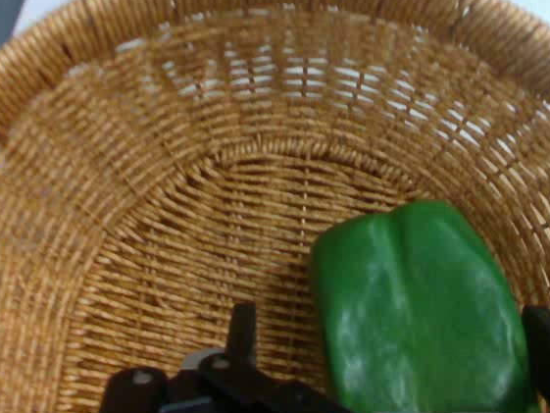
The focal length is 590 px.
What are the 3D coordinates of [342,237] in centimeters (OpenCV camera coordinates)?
(2.2, 1.0, 19.1)

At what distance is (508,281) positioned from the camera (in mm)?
235

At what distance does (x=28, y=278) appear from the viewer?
0.23 m

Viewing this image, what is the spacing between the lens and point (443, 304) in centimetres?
17.5

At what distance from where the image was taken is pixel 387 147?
0.25 meters

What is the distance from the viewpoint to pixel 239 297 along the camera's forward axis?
0.24 meters

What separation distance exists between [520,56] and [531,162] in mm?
42

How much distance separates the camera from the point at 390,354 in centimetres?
17.3

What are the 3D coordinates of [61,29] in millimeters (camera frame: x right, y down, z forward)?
(-69, -57, 195)

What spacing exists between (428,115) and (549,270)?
75 millimetres

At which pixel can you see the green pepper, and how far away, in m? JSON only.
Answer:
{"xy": [420, 307], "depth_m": 0.176}

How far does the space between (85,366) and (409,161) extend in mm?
154

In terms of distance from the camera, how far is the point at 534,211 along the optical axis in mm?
224

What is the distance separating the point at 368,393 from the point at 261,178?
0.11 m

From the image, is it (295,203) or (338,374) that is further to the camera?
(295,203)

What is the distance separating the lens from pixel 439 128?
0.765 ft

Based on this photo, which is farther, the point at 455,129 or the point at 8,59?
the point at 455,129

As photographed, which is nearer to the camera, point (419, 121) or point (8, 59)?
point (8, 59)
